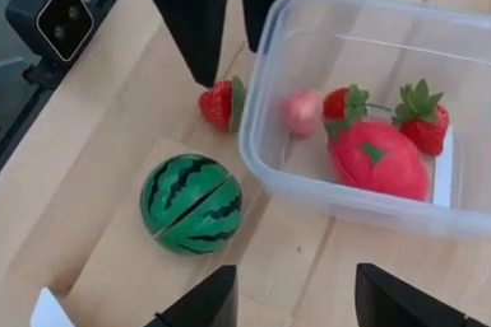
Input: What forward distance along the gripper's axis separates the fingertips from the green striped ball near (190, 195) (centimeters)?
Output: 12.0 centimeters more.
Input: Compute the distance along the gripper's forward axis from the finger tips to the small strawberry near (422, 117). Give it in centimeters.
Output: It's 18.2 centimeters.
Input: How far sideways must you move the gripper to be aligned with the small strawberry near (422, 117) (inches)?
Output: Estimate: 3.9 inches to the right.
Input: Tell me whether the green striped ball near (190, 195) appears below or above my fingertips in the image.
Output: In the image, the green striped ball near (190, 195) is above the fingertips.
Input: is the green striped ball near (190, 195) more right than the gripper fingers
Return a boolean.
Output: false
